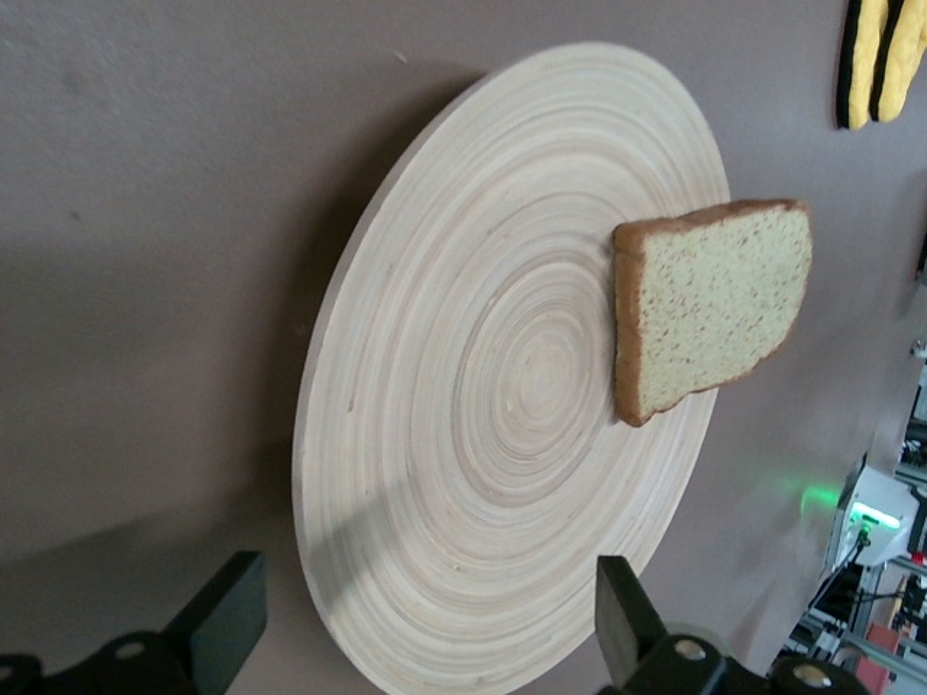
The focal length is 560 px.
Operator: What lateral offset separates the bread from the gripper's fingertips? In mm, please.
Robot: right: 145 mm
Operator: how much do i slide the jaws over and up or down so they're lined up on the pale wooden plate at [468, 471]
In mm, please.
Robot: right: 10 mm / up: 1 mm
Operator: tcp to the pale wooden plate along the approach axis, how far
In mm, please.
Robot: about 91 mm
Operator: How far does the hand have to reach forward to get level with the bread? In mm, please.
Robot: about 153 mm
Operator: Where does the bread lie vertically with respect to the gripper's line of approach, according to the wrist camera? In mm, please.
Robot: up: 91 mm
